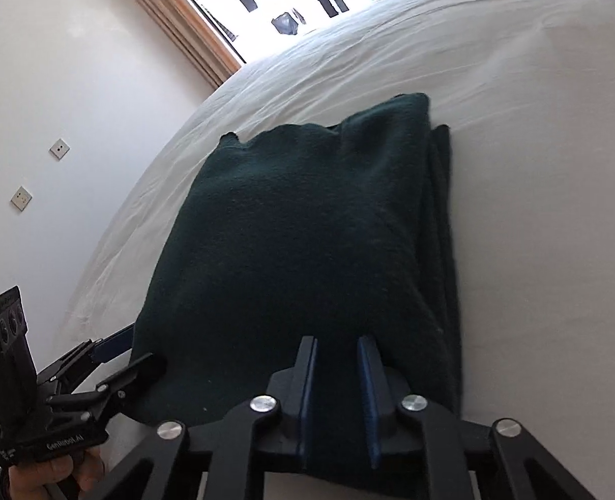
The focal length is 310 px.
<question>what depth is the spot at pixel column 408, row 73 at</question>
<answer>311 millimetres</answer>
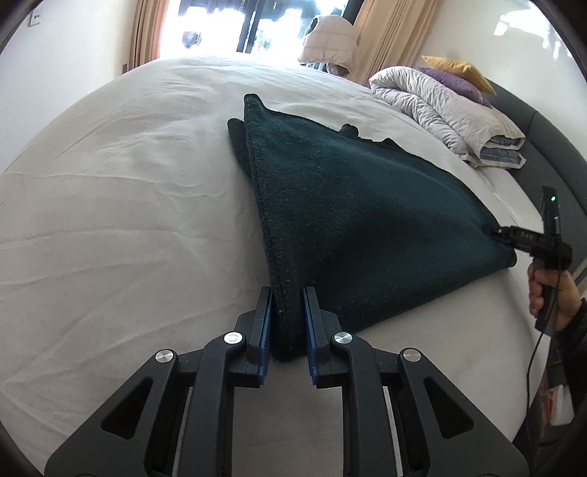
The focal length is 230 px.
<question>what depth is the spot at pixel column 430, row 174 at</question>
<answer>358 millimetres</answer>
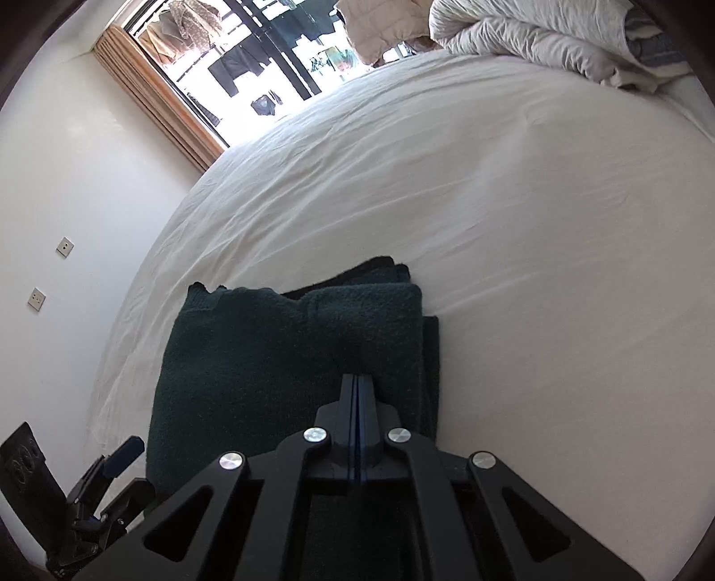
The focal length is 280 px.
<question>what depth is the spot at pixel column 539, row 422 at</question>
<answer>108 millimetres</answer>
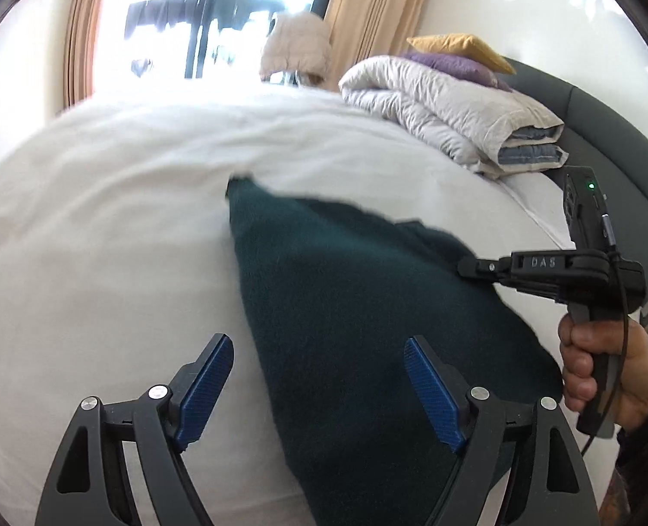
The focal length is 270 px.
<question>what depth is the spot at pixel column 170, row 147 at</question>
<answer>376 millimetres</answer>
